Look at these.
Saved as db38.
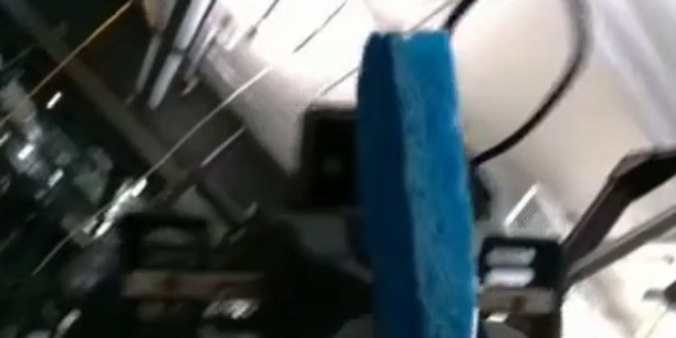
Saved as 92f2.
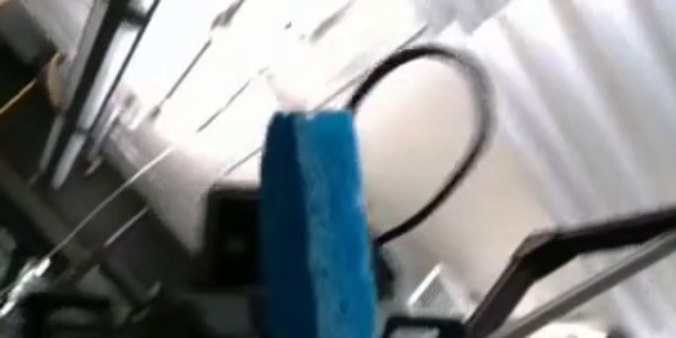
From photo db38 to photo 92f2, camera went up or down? Up
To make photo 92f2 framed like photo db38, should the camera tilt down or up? Down
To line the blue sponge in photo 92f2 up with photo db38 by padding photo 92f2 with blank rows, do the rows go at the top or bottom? Bottom
